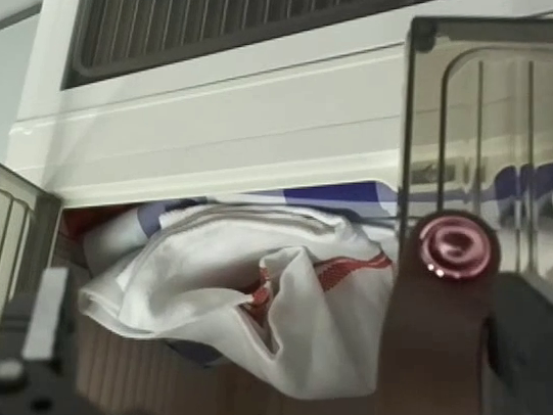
Question: Which of the point at (308,117) and the point at (531,316) is the camera farther from?
Answer: The point at (308,117).

Question: In three-dimensional space, how far apart are the point at (334,91) and the point at (262,17)?
Answer: 6.0 centimeters.

Question: Of the point at (542,43) and the point at (262,17), which lies nearer to the camera?
Answer: The point at (542,43).

